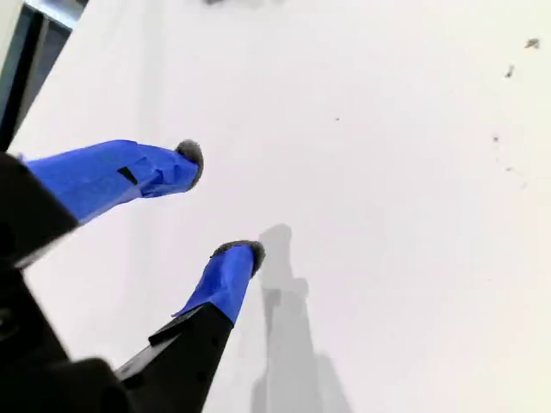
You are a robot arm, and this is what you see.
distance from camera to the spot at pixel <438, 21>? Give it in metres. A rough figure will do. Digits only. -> 0.13
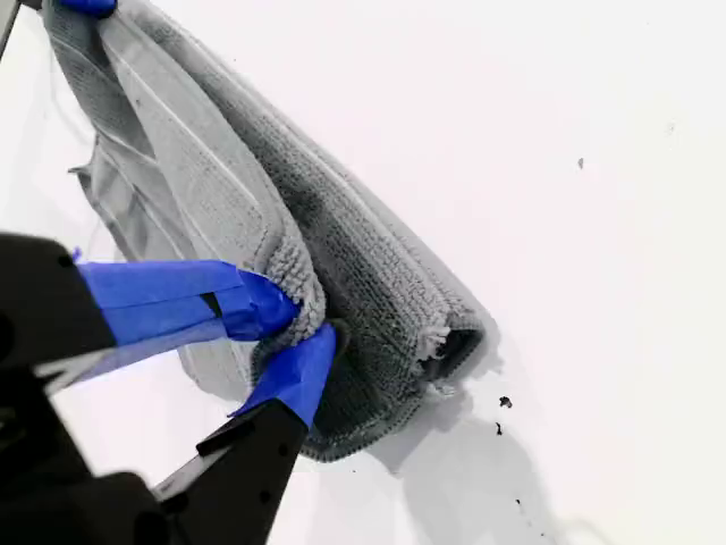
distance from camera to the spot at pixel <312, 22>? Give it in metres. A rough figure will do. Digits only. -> 0.21
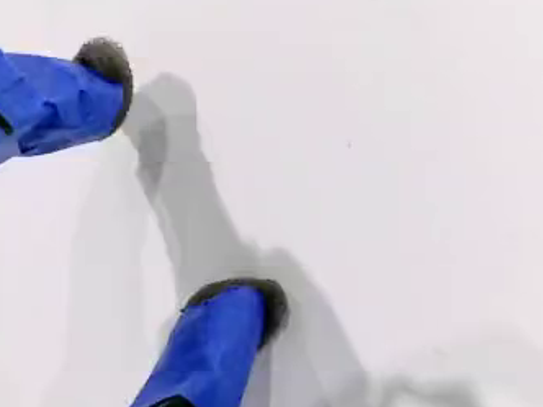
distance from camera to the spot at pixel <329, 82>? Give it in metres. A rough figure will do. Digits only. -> 0.13
